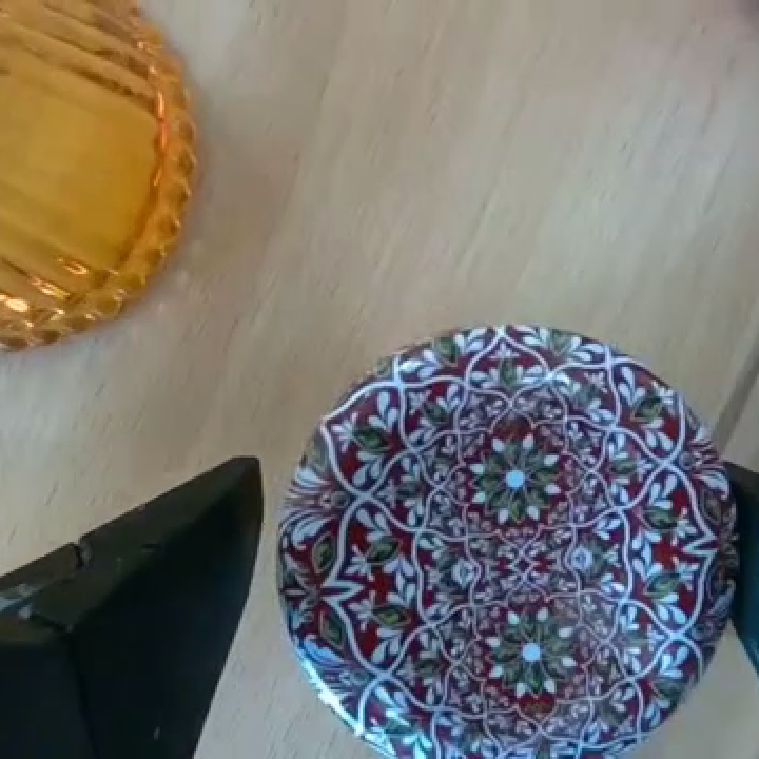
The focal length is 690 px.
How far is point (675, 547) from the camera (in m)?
0.087
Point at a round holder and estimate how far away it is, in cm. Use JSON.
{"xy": [511, 557], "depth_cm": 8.7}
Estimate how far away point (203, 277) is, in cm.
10.8
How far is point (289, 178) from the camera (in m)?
0.109
